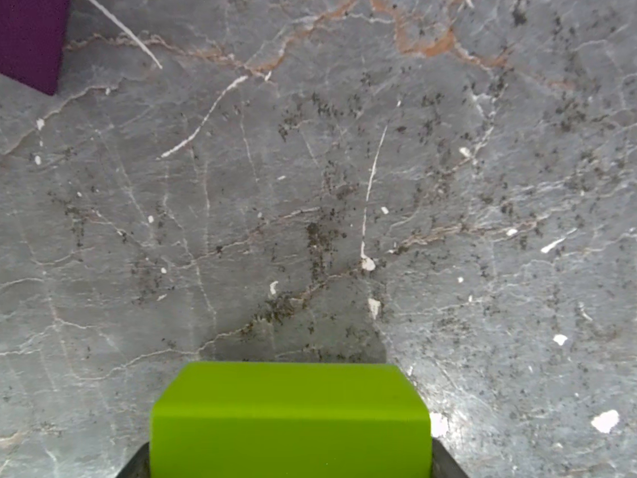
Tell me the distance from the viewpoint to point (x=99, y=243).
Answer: 4.2 inches
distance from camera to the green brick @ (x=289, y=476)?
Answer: 3.0 inches
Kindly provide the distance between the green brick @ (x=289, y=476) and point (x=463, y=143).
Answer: 3.6 inches
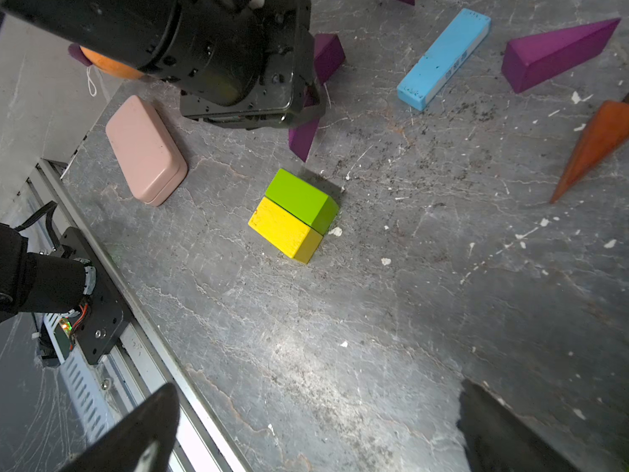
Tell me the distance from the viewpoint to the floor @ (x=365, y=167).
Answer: 10.3 inches
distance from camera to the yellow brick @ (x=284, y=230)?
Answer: 9.7 inches
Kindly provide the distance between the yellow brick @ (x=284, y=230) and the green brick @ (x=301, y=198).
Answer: 1.2 inches
